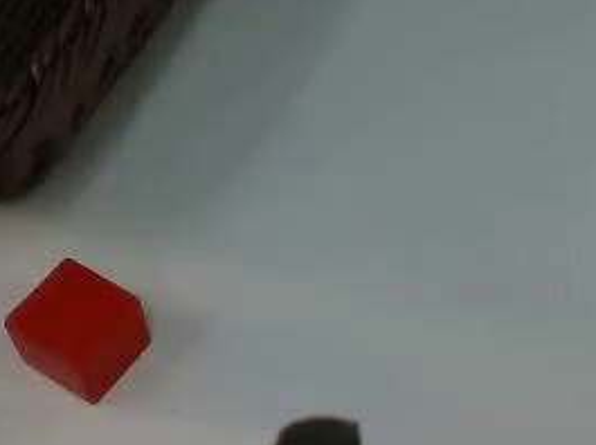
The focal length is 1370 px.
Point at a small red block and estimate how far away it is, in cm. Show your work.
Position in the image: (79, 329)
Edges: (36, 290), (124, 367)
Apparent size = √((124 - 36)² + (367 - 290)²) = 117 px
True size ≈ 3.6 cm
Distance from the camera = focal length · true size / apparent size = 1370 · 3.6 / 117 = 42.2 cm
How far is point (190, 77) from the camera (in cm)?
51.8
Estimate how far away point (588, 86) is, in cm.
51.3
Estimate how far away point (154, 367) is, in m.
0.436
